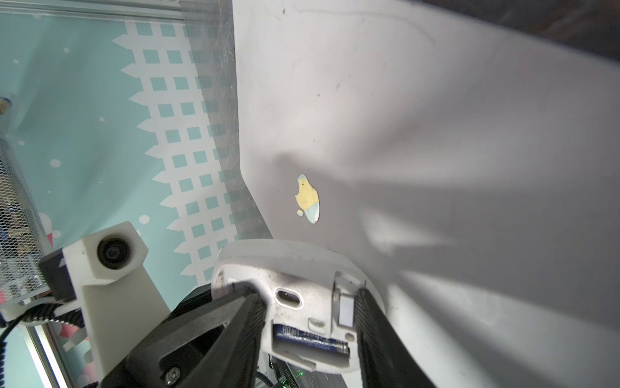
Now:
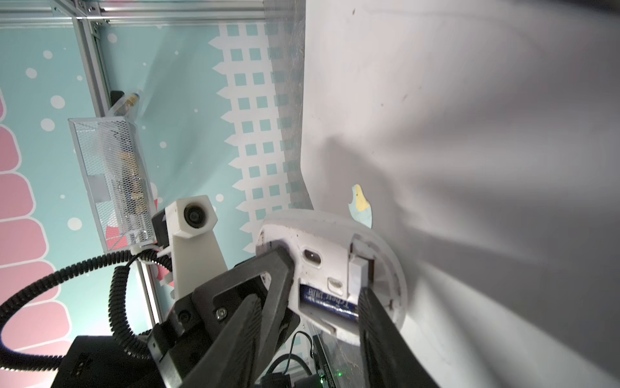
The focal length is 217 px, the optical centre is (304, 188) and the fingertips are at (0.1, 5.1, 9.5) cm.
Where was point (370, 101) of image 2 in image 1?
[307, 93]
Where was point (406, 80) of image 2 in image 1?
[337, 70]
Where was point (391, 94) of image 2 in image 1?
[325, 84]
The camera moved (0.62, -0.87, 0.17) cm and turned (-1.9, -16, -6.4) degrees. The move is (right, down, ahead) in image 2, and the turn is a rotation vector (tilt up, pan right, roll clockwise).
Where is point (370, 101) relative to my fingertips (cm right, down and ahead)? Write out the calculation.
In image 1: (307, 93)
Lens distortion: small
With the camera's turn undone = (307, 93) rotated by (1.9, 16, 6.4) degrees = (382, 84)
Disparity in y = 84 - 101 = -17 px
Pixels from centre = 84 - 188 = -104 px
Depth = (focal length · move down - pixels from centre · move ahead) / disparity = (217 · (-0.87) - (-104) · 0.17) / (-17) = (-188.79 - (-17.68)) / (-17) = -171.11 / (-17) = 10.1 cm
Right of the camera ≈ 3.1 cm
Down from the camera ≈ -3.8 cm
Offset = (right, down, depth) - fingertips = (3.1, -3.8, 10.1) - (0.1, 5.1, 9.5) = (3.0, -8.9, 0.6) cm
If I closed now, would that point be between the fingertips? no
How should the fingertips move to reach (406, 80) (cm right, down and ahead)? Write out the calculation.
In image 1: (337, 70)
Lens distortion: small, but non-square pixels can throw off triangulation
Depth ≈ 8.2 cm
Right of the camera ≈ 3.9 cm
Down from the camera ≈ -3.8 cm
Offset = (right, down, depth) - fingertips = (3.9, -3.8, 8.2) - (0.1, 5.1, 9.5) = (3.8, -8.9, -1.3) cm
If I closed now, would that point be between the fingertips? no
